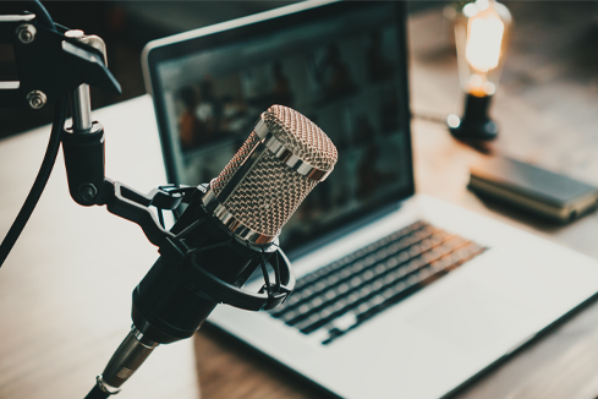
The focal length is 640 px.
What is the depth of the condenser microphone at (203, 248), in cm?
38.4
